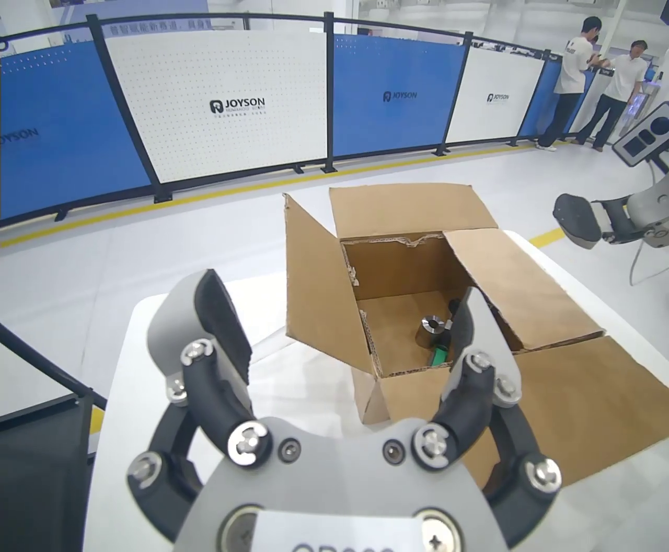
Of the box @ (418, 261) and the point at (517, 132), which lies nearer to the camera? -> the box @ (418, 261)
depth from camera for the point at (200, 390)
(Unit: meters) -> 0.066 m
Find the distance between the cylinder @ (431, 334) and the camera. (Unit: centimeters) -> 41.4 cm
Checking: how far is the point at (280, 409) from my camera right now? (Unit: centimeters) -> 36.9 cm
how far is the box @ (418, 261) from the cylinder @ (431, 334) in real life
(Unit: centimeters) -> 13.9 cm
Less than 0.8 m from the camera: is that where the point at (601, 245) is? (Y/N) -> N
